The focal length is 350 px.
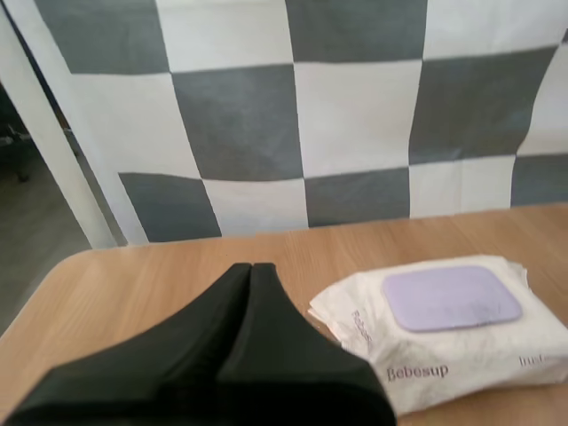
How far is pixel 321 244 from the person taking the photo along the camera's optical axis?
497mm

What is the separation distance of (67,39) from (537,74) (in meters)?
0.57

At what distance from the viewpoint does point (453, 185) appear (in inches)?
20.28

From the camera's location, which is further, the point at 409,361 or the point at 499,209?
the point at 499,209

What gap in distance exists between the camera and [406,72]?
42.0 centimetres

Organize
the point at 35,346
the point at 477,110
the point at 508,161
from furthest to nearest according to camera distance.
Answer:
1. the point at 508,161
2. the point at 477,110
3. the point at 35,346

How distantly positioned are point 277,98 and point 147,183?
0.23 m

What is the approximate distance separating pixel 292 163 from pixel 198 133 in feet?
0.45

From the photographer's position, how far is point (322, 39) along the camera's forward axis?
40.7cm

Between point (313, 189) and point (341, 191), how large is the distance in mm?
41

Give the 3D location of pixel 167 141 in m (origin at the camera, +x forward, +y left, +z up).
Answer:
(0.477, 0.170, 0.097)

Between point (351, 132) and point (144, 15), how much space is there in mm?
292

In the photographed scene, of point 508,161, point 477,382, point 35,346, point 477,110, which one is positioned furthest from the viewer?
point 508,161

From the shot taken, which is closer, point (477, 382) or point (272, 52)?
point (477, 382)

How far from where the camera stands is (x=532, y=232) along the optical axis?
477 millimetres

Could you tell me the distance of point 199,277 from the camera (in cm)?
46.2

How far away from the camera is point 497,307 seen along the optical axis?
0.958ft

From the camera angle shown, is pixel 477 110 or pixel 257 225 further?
pixel 257 225

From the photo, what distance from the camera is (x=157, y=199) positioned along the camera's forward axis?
529mm

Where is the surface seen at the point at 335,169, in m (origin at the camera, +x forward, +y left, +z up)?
(0.499, -0.064, 0.060)

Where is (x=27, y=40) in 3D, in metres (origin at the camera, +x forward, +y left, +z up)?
(0.416, 0.319, 0.208)

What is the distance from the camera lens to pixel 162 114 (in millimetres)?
456

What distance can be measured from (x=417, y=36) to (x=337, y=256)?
28.7cm
